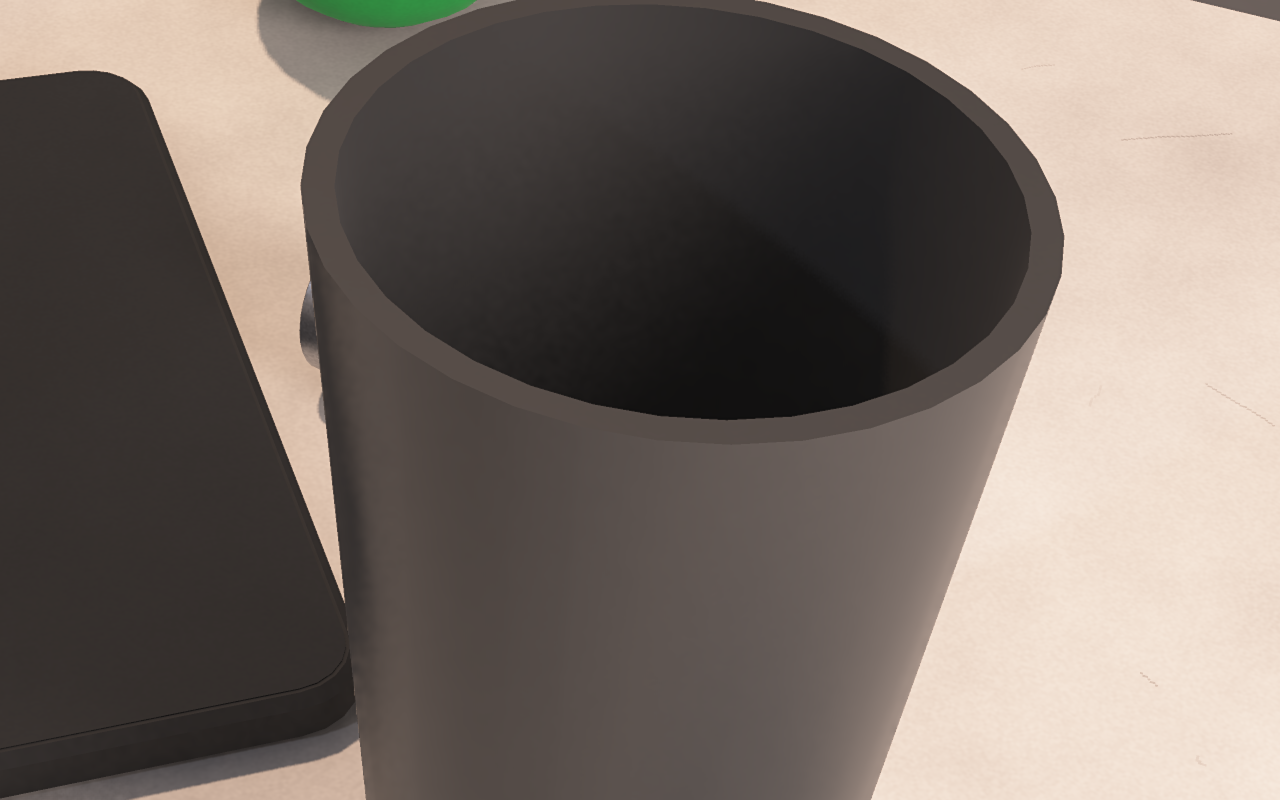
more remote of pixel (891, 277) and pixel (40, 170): pixel (40, 170)
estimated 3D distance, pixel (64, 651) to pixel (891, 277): 5.0 inches
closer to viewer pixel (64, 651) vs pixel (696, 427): pixel (696, 427)
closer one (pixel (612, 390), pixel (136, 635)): pixel (612, 390)
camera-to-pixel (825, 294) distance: 10.8 inches
